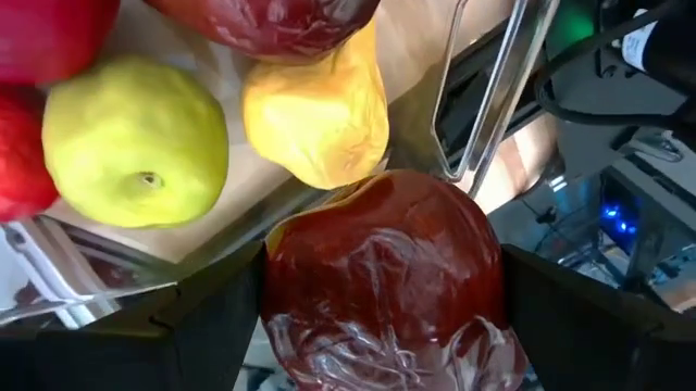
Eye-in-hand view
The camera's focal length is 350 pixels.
(1) Which gripper-frame move puts the fingers right at the green apple seen at (x=136, y=147)?
Solution: Left 9.0 centimetres / up 2.7 centimetres / forward 3.3 centimetres
(2) Determine the axial distance between the fingertips and the small dark red round fruit seen at (x=27, y=188).
Solution: 4.3 centimetres
(3) Which way and how far, horizontally and vertically, to line the fingers up with the dark red apple seen at (x=54, y=30)?
Solution: Left 10.6 centimetres / up 6.6 centimetres
(4) the move, not forward, that aims the claw at the small dark red round fruit seen at (x=27, y=188)?
Solution: Left 14.6 centimetres / up 0.7 centimetres
